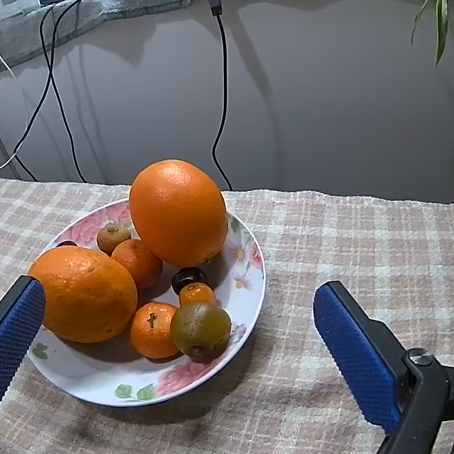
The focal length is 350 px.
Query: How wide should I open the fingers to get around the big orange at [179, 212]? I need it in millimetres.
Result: Around 61 millimetres
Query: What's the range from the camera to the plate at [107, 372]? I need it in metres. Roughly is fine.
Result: Around 0.19 metres
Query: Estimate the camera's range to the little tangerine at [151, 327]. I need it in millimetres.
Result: Around 195 millimetres
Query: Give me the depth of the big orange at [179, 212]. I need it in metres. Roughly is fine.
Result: Around 0.22 metres
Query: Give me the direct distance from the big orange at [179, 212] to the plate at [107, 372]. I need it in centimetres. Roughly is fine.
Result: Around 11 centimetres
